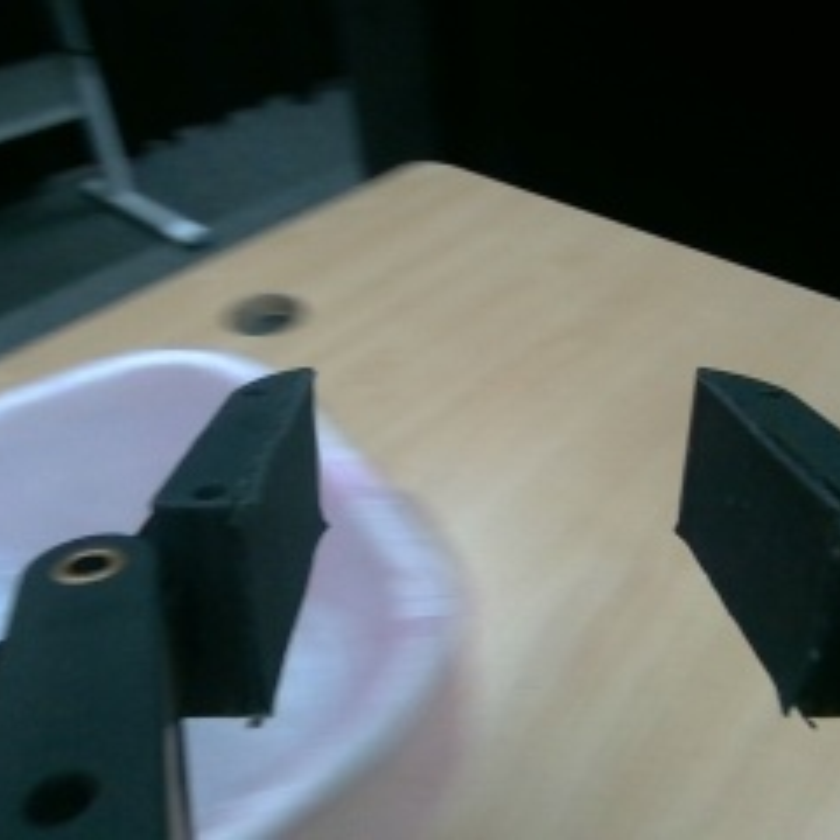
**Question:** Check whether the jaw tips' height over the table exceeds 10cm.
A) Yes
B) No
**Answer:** A) Yes

